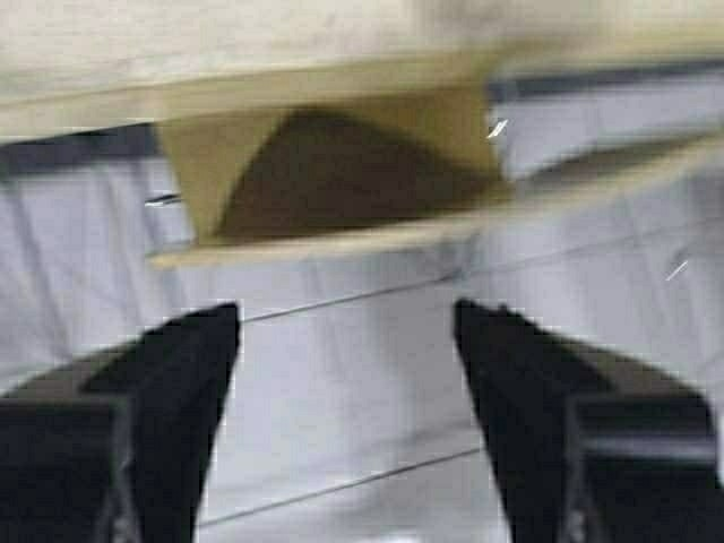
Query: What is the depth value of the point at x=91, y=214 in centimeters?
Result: 106
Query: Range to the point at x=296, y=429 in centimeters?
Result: 108
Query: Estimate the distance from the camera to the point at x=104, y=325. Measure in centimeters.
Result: 105
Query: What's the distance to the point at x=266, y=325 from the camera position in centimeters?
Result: 109
